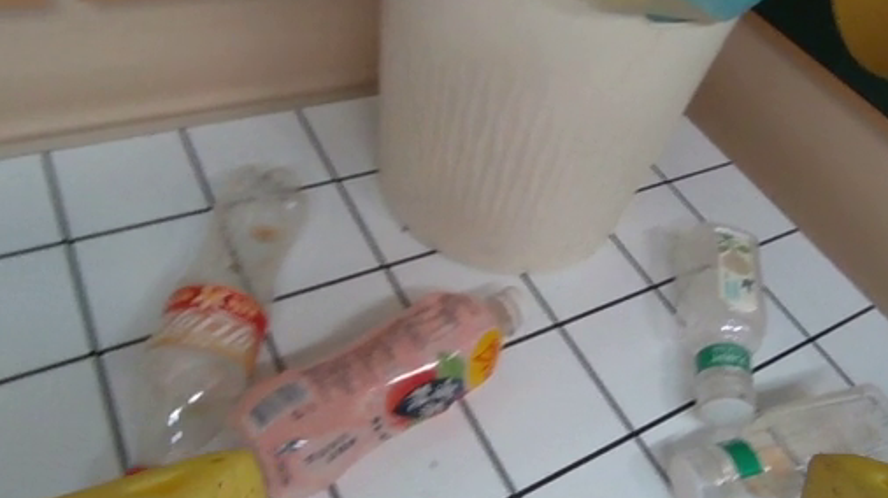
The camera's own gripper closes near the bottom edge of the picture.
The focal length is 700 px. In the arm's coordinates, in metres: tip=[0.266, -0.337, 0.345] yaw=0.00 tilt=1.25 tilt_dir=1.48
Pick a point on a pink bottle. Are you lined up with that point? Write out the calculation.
Pink bottle: at (378, 388)
Spot straight below the gripper: below the image
Gap right in the image ~ -0.019 m
Gap up in the image ~ 0.179 m
Image right, in the arm's axes = (cos(yaw), sin(yaw)) = (cos(0.00), sin(0.00)) = (1.000, 0.000)
Image up, in the arm's axes = (-sin(yaw), cos(yaw)) = (0.000, 1.000)
Move = gap right * image right + gap up * image up = -0.019 * (1.000, 0.000) + 0.179 * (0.000, 1.000) = (-0.019, 0.179) m
Goal = tip + move = (0.266, -0.337) + (-0.019, 0.179) = (0.247, -0.158) m
Length of the move = sqrt((-0.019)**2 + 0.179**2) = 0.180 m
Lined up (within 0.02 m)? 0.180 >= 0.02, so no
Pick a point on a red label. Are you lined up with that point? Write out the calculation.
Red label: at (213, 335)
Spot straight below the gripper: below the image
Gap right in the image ~ -0.117 m
Gap up in the image ~ 0.198 m
Image right, in the arm's axes = (cos(yaw), sin(yaw)) = (cos(0.00), sin(0.00)) = (1.000, 0.000)
Image up, in the arm's axes = (-sin(yaw), cos(yaw)) = (0.000, 1.000)
Move = gap right * image right + gap up * image up = -0.117 * (1.000, 0.000) + 0.198 * (0.000, 1.000) = (-0.117, 0.198) m
Goal = tip + move = (0.266, -0.337) + (-0.117, 0.198) = (0.149, -0.139) m
Length of the move = sqrt((-0.117)**2 + 0.198**2) = 0.230 m
Lined up (within 0.02 m)? 0.230 >= 0.02, so no
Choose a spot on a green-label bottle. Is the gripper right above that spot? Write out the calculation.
Green-label bottle: at (718, 316)
Spot straight below the gripper: below the image
Gap right in the image ~ 0.218 m
Gap up in the image ~ 0.277 m
Image right, in the arm's axes = (cos(yaw), sin(yaw)) = (cos(0.00), sin(0.00)) = (1.000, 0.000)
Image up, in the arm's axes = (-sin(yaw), cos(yaw)) = (0.000, 1.000)
Move = gap right * image right + gap up * image up = 0.218 * (1.000, 0.000) + 0.277 * (0.000, 1.000) = (0.218, 0.277) m
Goal = tip + move = (0.266, -0.337) + (0.218, 0.277) = (0.484, -0.060) m
Length of the move = sqrt(0.218**2 + 0.277**2) = 0.352 m
Lined up (within 0.02 m)? 0.352 >= 0.02, so no
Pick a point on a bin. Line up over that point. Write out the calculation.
Bin: at (527, 106)
Spot straight below the gripper: below the image
Gap right in the image ~ 0.042 m
Gap up in the image ~ 0.324 m
Image right, in the arm's axes = (cos(yaw), sin(yaw)) = (cos(0.00), sin(0.00)) = (1.000, 0.000)
Image up, in the arm's axes = (-sin(yaw), cos(yaw)) = (0.000, 1.000)
Move = gap right * image right + gap up * image up = 0.042 * (1.000, 0.000) + 0.324 * (0.000, 1.000) = (0.042, 0.324) m
Goal = tip + move = (0.266, -0.337) + (0.042, 0.324) = (0.308, -0.013) m
Length of the move = sqrt(0.042**2 + 0.324**2) = 0.327 m
Already lined up (within 0.02 m)? 0.327 >= 0.02, so no
